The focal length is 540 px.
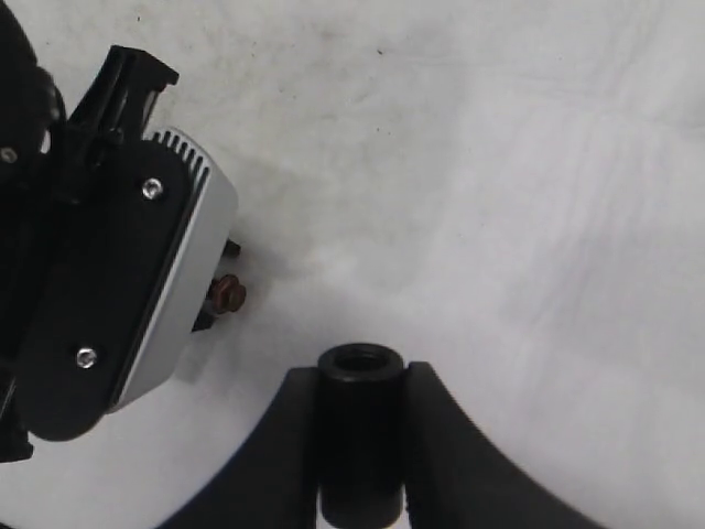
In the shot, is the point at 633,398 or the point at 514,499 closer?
the point at 514,499

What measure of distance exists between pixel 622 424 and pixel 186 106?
263 mm

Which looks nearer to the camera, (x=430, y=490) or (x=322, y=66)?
(x=430, y=490)

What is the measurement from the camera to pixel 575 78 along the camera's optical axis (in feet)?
0.817

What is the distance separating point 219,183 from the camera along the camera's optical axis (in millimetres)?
151

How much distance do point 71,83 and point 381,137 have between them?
186 millimetres

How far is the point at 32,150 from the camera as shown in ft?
0.435

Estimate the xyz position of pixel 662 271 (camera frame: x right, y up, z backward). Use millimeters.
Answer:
(131, -13, -234)

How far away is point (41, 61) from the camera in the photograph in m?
0.318

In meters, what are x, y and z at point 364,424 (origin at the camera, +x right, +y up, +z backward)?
(0.001, -0.035, -0.102)

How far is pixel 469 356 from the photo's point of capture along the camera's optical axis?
0.250 metres

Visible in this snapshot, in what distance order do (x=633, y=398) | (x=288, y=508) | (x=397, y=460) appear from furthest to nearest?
(x=633, y=398)
(x=397, y=460)
(x=288, y=508)

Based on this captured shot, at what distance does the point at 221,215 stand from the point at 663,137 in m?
0.195

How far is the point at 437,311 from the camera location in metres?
0.255

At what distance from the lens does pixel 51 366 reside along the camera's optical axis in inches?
5.52

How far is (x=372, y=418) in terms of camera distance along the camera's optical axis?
0.336 ft

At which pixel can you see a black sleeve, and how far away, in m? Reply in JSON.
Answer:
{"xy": [360, 442], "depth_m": 0.103}

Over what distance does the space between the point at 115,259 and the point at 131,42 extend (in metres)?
0.212
